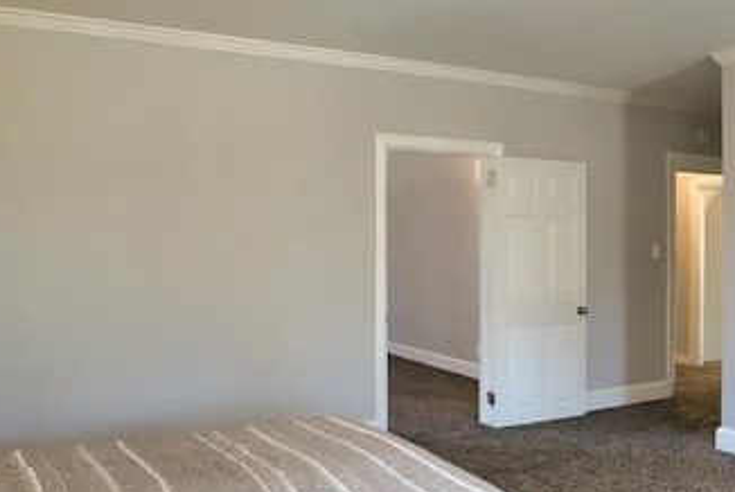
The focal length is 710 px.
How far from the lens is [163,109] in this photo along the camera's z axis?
401 cm

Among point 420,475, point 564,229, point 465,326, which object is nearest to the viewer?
point 420,475

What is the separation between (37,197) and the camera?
375cm

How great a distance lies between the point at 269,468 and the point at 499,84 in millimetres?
3451

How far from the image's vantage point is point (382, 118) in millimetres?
4571

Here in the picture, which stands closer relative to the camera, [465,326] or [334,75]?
[334,75]

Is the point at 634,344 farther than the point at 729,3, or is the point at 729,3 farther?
the point at 634,344

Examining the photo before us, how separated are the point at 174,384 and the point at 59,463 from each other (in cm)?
158

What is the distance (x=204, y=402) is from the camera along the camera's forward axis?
4.03 meters

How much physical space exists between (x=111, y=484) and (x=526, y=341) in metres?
3.40

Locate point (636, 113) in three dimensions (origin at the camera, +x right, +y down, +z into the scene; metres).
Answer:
(2.11, -1.03, 5.50)

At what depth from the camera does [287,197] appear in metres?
4.28

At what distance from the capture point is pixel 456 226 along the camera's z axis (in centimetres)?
737

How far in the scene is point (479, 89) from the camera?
16.0ft

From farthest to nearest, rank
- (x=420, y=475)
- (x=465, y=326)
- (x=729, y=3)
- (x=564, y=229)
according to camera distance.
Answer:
(x=465, y=326) > (x=564, y=229) > (x=729, y=3) > (x=420, y=475)

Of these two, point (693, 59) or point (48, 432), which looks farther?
point (693, 59)

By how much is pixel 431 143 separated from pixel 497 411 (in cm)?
191

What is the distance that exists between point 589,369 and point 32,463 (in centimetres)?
404

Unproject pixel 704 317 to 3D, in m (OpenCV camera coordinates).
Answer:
(3.67, 0.77, 7.48)

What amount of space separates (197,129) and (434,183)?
402cm

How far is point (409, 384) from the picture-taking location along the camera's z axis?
21.7ft

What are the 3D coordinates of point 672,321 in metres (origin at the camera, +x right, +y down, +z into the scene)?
(2.53, 0.63, 5.70)

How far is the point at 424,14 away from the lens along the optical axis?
145 inches
